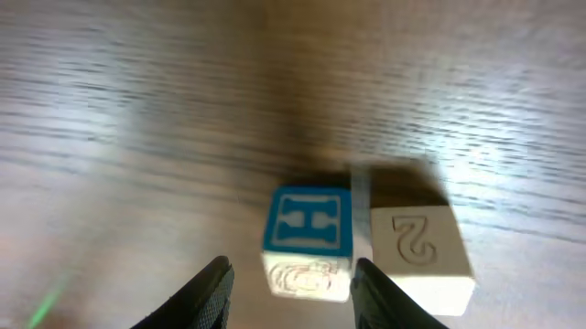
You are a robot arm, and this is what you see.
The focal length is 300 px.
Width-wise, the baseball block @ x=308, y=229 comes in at 29 millimetres.
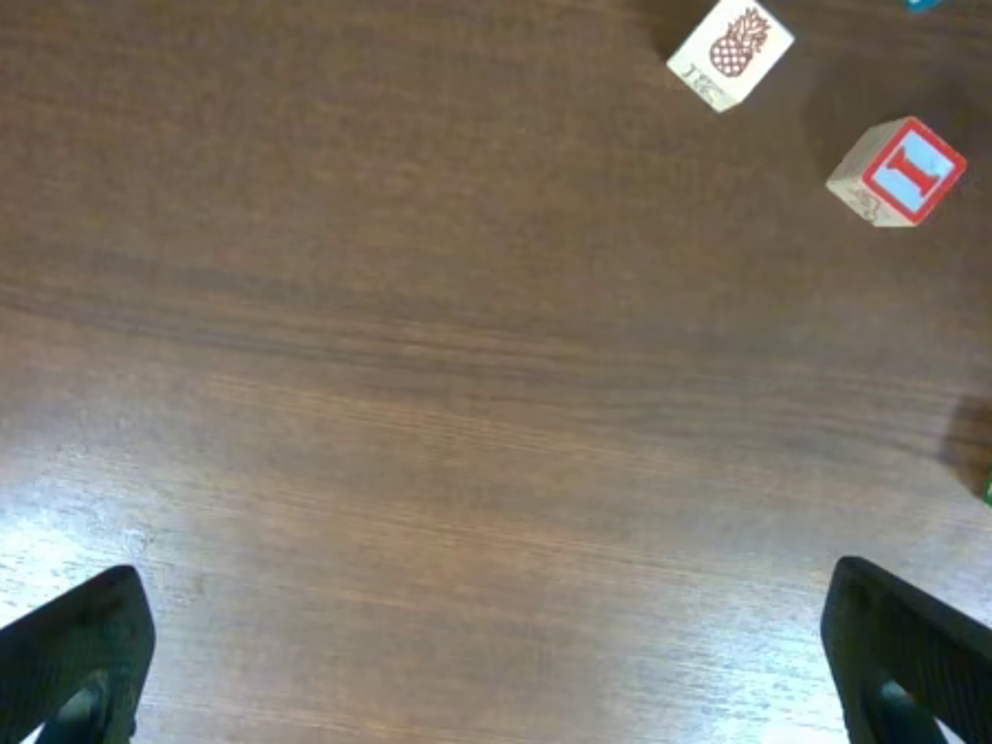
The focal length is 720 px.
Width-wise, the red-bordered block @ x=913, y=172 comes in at 28 millimetres.
